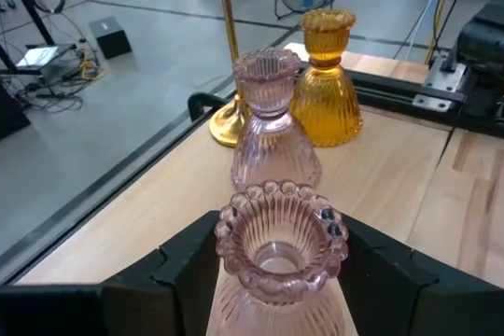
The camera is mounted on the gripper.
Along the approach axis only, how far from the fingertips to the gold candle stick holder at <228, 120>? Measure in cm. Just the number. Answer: 17.7
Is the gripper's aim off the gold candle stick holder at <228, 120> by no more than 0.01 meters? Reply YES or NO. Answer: NO.
